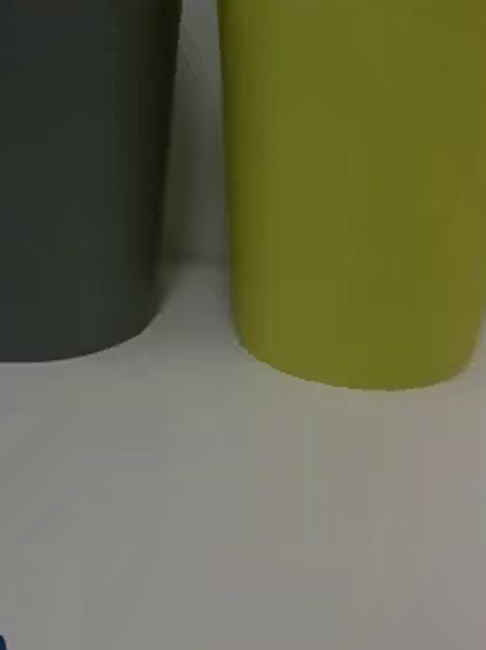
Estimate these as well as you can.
[request] Find the distance between the spot at <100, 348> and the camera. Use cm. Number only.
[reply] 49.2
[request] So how far is the spot at <40, 34> from the spot at <152, 187>, in cm? Number only.
[reply] 11.3
[request] distance from camera to the spot at <152, 187>, in cm? Number only.
[reply] 48.5
[request] If you stretched a string from the spot at <189, 241> straight to the spot at <435, 646>, how long would it be, in cm? Number only.
[reply] 41.4
[request] How far from the camera would you say the spot at <470, 501> is, in cm? Number only.
[reply] 36.8
[request] Estimate depth: the spot at <40, 34>. Use cm. Number only.
[reply] 39.3
